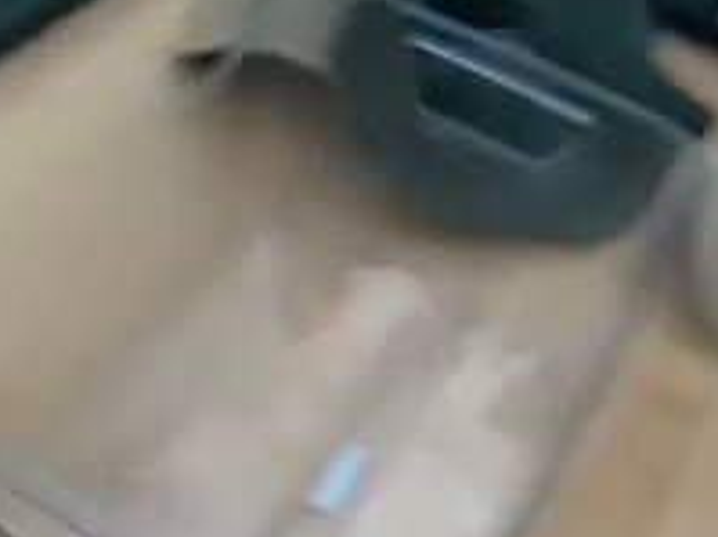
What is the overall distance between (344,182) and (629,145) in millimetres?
136

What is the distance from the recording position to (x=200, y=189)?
0.514 m

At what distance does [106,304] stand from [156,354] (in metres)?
0.032

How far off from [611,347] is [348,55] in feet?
0.528

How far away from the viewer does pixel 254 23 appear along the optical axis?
0.551 m

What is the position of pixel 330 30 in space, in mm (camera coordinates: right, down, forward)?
(-14, -105, 539)

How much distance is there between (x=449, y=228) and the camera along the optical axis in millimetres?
530

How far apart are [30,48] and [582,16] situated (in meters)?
0.267

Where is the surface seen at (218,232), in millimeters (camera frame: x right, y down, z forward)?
(-60, -14, 496)

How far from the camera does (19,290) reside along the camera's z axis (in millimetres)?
445

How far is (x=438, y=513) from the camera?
0.408m

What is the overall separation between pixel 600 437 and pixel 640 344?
61 mm

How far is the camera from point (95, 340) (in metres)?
0.434

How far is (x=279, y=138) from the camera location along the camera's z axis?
55.3 cm

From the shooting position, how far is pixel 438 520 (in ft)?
1.330

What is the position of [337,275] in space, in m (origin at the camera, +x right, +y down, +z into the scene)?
(-0.010, 0.004, 0.492)

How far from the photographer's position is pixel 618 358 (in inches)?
19.28
